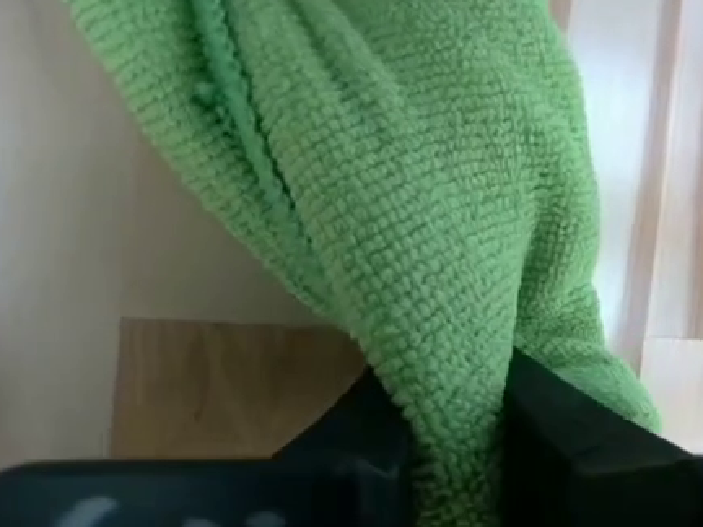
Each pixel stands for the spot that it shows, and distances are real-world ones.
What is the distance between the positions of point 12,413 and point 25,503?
51 millimetres

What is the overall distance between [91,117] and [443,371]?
6.4cm

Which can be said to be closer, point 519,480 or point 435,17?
point 519,480

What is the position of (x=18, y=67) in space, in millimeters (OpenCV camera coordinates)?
(-46, -27, 76)

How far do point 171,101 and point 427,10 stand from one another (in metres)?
0.049

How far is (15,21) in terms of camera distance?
75 mm

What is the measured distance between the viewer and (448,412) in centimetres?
7.7

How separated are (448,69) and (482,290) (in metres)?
0.040

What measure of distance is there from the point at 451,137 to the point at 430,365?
0.039 metres

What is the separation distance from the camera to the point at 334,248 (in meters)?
0.083

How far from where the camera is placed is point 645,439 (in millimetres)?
59

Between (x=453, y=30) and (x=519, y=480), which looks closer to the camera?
(x=519, y=480)

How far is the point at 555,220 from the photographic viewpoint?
0.099m

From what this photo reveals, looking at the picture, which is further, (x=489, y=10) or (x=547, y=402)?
(x=489, y=10)

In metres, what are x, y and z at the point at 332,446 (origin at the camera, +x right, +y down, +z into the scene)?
(-0.002, 0.021, 0.061)

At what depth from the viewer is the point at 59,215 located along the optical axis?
80 mm

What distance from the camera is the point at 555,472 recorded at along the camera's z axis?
0.194 feet

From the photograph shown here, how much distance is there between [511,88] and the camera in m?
0.092

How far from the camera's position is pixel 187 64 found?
83 millimetres

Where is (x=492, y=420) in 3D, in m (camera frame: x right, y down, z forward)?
(0.021, 0.024, 0.078)
